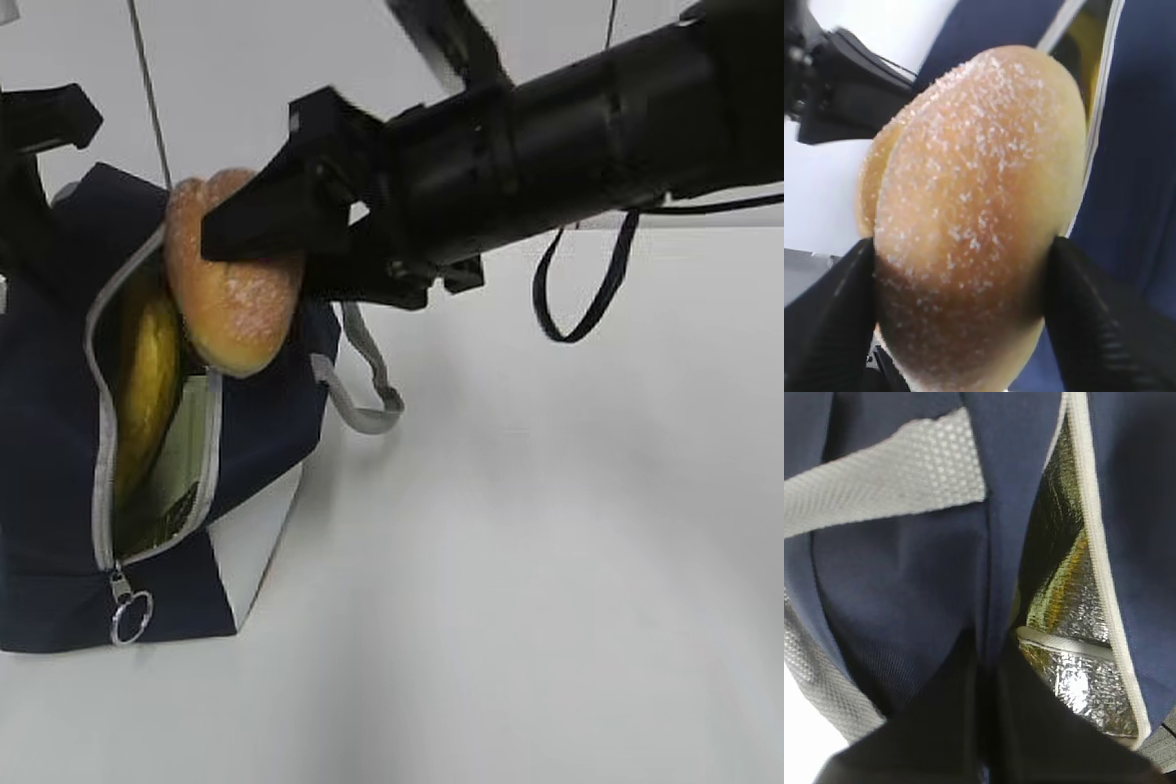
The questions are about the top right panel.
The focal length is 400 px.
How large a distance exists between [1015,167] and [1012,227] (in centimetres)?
1.5

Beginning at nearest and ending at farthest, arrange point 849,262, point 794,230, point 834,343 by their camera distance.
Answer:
point 834,343
point 849,262
point 794,230

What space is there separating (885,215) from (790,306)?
0.029 metres

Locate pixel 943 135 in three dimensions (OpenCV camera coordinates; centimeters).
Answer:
(-0.9, -1.5, 9.8)

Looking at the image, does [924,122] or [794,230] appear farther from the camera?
[794,230]

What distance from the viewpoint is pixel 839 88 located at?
0.623 ft

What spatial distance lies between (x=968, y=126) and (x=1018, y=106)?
1.5 centimetres

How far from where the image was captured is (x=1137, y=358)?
65 millimetres

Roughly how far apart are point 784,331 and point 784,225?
760 millimetres

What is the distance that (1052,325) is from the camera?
0.364 ft

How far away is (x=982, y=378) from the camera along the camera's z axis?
104 mm

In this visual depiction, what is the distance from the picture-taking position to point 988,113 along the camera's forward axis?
10.0 cm

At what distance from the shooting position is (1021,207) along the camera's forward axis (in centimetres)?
9.8

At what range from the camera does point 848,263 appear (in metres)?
0.099

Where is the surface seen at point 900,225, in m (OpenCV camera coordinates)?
(-0.019, 0.007, 0.097)

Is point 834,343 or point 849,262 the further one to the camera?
point 849,262

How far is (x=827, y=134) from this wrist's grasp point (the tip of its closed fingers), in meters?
0.118

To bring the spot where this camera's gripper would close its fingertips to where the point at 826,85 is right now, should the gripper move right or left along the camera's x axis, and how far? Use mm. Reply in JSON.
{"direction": "left", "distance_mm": 68}

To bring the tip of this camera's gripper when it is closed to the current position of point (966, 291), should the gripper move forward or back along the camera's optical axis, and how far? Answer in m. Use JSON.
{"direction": "back", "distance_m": 0.026}

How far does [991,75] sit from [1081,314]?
0.206 ft

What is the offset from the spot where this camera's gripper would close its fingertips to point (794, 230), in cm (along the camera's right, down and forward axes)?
(-35.3, 4.4, 64.6)

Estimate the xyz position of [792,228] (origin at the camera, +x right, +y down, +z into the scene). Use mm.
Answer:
(-360, 62, 765)

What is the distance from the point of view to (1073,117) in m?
0.118

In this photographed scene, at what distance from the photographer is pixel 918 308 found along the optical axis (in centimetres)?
9.8

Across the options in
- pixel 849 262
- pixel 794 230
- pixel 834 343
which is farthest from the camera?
pixel 794 230

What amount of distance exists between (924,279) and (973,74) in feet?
0.180
